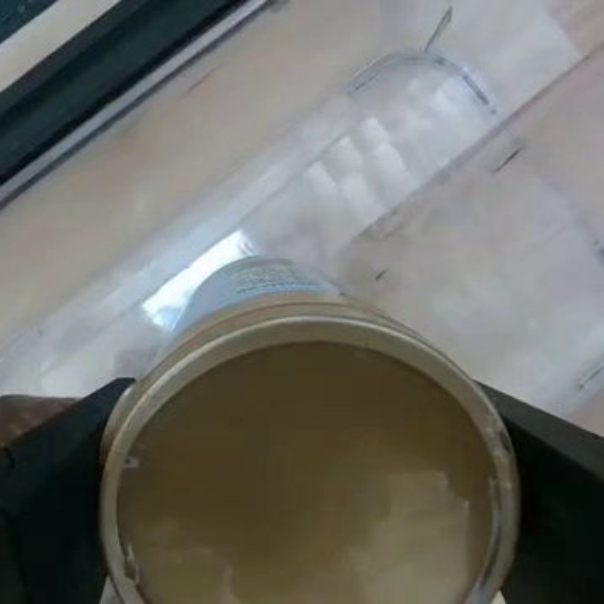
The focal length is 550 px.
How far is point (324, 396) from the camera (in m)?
0.074
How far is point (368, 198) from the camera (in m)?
0.207
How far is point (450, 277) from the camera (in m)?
0.206
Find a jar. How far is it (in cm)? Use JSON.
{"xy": [306, 470], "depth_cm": 7.6}
